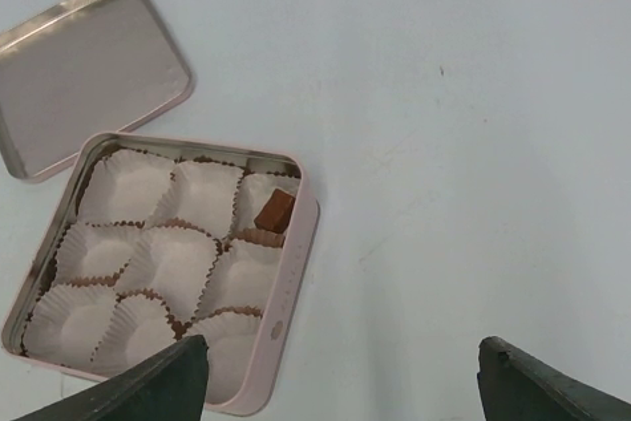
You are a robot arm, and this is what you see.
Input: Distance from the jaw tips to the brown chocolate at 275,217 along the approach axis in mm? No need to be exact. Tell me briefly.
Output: 201 millimetres along the approach axis.
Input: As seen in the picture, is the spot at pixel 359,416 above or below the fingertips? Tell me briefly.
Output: The spot at pixel 359,416 appears below the fingertips in the picture.
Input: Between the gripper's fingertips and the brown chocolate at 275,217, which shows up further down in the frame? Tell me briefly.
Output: In the frame, the gripper's fingertips appear further down.
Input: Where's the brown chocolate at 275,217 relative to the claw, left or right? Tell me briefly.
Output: I'm going with left.
